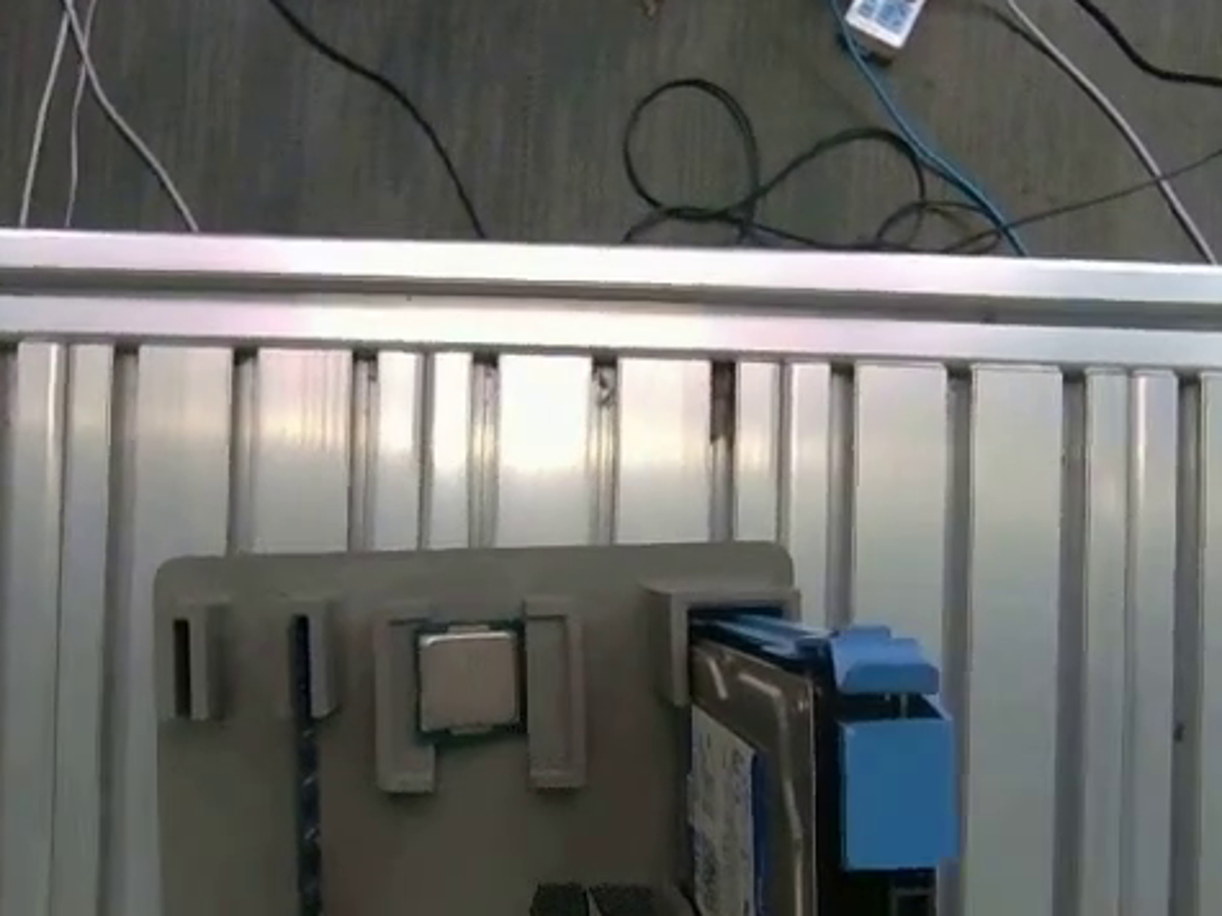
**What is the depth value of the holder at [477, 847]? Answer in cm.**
32.8 cm

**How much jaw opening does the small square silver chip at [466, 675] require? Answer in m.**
0.032 m

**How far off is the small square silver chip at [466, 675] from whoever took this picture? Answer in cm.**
32.1 cm

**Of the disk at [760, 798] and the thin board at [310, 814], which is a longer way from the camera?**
the thin board

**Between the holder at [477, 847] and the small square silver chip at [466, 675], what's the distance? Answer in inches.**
2.2 in

